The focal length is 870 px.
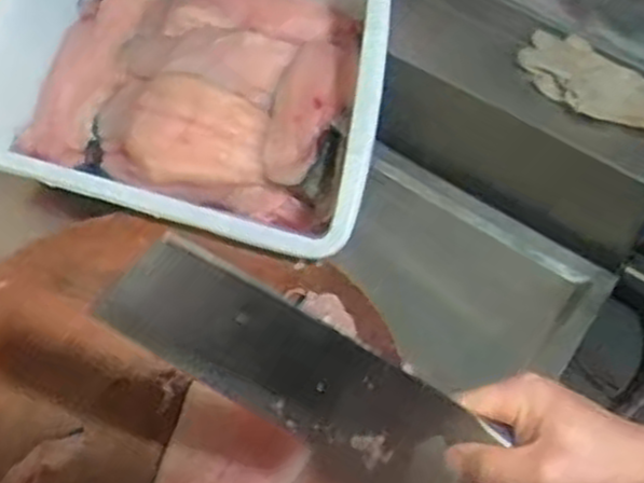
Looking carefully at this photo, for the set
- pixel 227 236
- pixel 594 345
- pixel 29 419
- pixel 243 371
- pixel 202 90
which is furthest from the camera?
pixel 594 345

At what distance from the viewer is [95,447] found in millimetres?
704

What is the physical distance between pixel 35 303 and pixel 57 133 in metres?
0.236

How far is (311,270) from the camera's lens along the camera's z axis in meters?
0.800

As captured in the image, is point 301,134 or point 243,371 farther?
point 301,134

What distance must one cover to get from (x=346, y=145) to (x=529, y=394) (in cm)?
41.4

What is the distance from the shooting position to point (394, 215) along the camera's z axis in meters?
0.992

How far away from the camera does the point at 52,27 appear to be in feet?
3.341

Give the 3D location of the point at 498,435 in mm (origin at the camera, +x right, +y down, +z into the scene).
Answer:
(103, 112, 502)

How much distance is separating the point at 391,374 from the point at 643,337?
4.745ft

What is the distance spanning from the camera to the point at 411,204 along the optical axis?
3.240ft

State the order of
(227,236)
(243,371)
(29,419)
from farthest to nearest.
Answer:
1. (227,236)
2. (29,419)
3. (243,371)

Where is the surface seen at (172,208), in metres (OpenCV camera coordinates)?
(-0.140, -0.031, 0.813)

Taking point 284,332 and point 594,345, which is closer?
point 284,332

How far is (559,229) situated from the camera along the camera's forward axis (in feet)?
3.222

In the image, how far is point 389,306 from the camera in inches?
39.61

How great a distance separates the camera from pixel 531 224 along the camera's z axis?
3.267ft

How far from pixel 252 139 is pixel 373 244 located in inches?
8.15

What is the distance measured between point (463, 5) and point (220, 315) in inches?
27.27

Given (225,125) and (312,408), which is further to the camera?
(225,125)

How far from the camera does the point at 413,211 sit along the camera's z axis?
987 mm

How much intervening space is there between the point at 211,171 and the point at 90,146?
0.512ft

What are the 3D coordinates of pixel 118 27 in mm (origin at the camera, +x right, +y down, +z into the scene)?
(-228, -240, 973)
